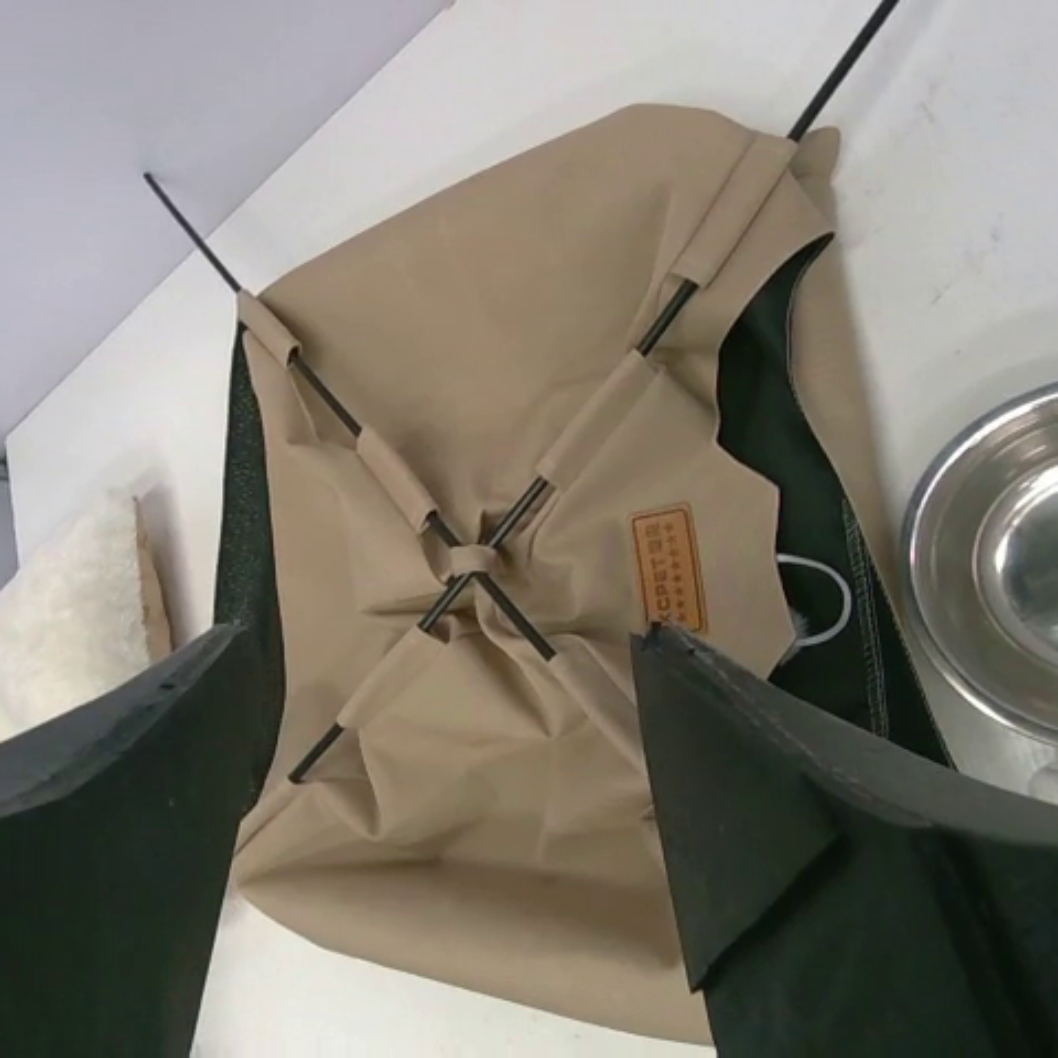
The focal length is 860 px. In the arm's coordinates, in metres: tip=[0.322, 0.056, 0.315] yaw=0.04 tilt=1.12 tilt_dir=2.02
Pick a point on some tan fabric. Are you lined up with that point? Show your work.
Tan fabric: pixel (468, 843)
Where the gripper would land, going straight down: (865, 619)
Gap right in the picture ≈ -0.195 m
Gap up in the picture ≈ -0.119 m
Picture right, in the arm's axes = (cos(yaw), sin(yaw)) = (cos(0.04), sin(0.04)) = (0.999, 0.040)
Picture up, in the arm's axes = (-sin(yaw), cos(yaw)) = (-0.040, 0.999)
Move = gap right · picture right + gap up · picture up = -0.195 · (0.999, 0.040) + (-0.119) · (-0.040, 0.999) = (-0.190, -0.127) m
New position = tip + move = (0.322, 0.056) + (-0.190, -0.127) = (0.132, -0.071) m
Distance to move = √((-0.190)² + (-0.127)²) = 0.229 m
Lined up (within 0.02 m)? 0.229 ≥ 0.02, so no
